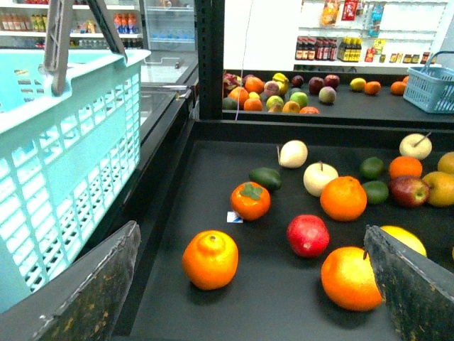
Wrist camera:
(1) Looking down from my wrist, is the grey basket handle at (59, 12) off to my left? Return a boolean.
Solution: true
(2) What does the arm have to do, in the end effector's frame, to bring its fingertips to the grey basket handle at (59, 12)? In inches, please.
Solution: The TCP reaches the grey basket handle at (59, 12) after a tool-frame translation of 5.9 inches to the left, 2.7 inches up and 7.7 inches forward.
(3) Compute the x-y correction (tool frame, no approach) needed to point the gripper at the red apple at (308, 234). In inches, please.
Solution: Shift it 5.6 inches to the right and 11.2 inches down.
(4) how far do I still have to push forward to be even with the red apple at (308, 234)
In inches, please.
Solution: 12.4 inches or so.
